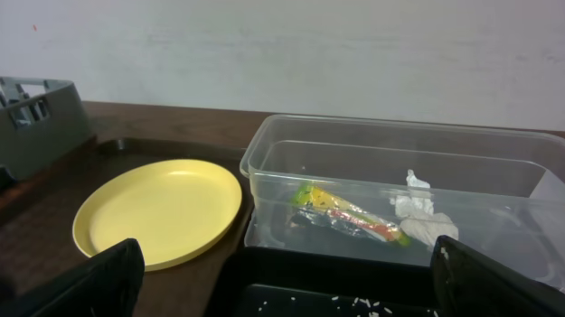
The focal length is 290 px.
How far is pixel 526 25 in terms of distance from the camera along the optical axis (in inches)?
18.51

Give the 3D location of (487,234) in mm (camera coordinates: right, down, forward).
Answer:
(179, 66, 255)

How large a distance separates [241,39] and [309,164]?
32.2cm

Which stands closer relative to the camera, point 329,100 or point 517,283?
point 517,283

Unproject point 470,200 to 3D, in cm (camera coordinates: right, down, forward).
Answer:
(15.3, 3.4, 23.7)

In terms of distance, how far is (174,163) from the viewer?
1.368ft

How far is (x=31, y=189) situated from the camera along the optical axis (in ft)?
1.279

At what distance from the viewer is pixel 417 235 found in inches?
10.72

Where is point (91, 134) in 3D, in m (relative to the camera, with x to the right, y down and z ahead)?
(-0.354, -0.045, 0.538)

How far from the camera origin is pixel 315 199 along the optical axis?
27.0cm

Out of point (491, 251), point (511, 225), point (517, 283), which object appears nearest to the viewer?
point (517, 283)

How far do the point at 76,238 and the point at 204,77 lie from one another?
410 mm

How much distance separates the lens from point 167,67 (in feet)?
2.030

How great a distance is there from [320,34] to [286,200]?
373mm

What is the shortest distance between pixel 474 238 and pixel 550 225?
0.179ft

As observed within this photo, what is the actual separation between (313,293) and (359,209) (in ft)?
0.283

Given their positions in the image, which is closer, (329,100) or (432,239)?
(432,239)

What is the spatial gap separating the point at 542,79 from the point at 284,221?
1.747 feet

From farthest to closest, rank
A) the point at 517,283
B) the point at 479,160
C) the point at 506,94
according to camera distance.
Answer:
1. the point at 506,94
2. the point at 479,160
3. the point at 517,283

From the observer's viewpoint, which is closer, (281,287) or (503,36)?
(281,287)

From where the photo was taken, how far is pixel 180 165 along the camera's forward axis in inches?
16.40

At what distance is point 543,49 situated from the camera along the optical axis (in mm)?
482

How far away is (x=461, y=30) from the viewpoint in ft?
1.605
